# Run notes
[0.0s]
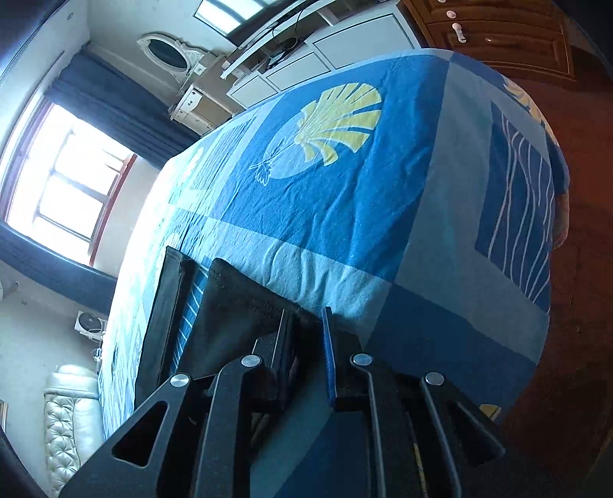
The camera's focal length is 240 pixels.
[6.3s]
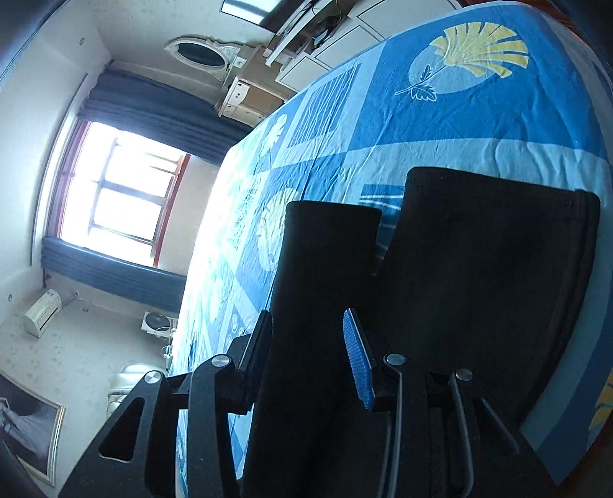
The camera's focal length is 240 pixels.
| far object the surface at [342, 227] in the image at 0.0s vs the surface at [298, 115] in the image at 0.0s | The surface at [298, 115] in the image at 0.0s |
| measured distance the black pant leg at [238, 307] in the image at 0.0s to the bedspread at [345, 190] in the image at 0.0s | 109mm |
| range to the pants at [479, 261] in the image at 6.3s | 98mm |
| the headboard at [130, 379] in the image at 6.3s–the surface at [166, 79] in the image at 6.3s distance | 3412mm |
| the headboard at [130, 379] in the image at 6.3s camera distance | 1318mm |
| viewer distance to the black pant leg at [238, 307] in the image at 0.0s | 164mm |
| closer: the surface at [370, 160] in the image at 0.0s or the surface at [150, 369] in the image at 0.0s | The surface at [370, 160] in the image at 0.0s |
